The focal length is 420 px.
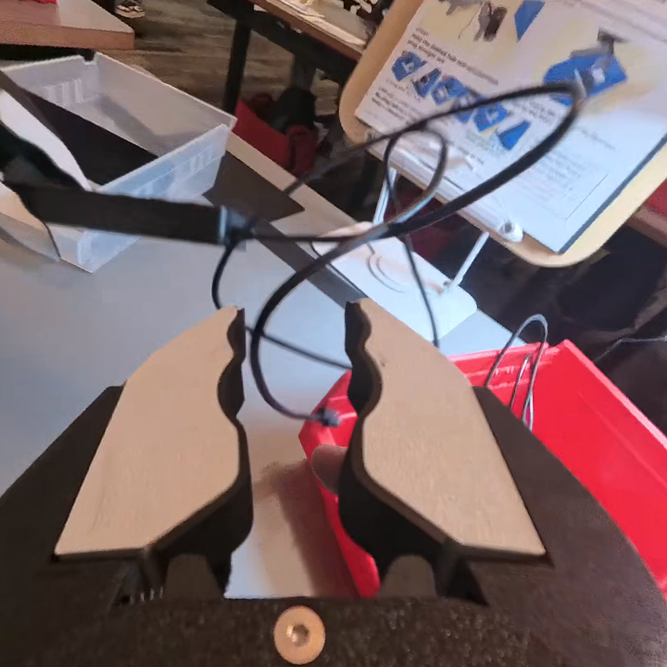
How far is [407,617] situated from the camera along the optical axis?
5.2 cm

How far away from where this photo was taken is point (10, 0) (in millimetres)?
694

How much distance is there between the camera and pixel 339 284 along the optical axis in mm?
563

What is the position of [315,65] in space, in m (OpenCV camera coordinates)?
(-0.092, -1.153, 1.837)

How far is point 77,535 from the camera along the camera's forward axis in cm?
6.1

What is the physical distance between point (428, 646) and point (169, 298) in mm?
435

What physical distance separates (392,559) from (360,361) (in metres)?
0.044

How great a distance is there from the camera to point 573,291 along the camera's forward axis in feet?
6.964

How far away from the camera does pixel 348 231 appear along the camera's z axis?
662 millimetres

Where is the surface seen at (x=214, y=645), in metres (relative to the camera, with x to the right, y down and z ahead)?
(-0.014, 0.036, 0.047)

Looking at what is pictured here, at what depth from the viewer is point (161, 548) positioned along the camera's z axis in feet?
0.199

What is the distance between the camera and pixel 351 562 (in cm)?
28.8
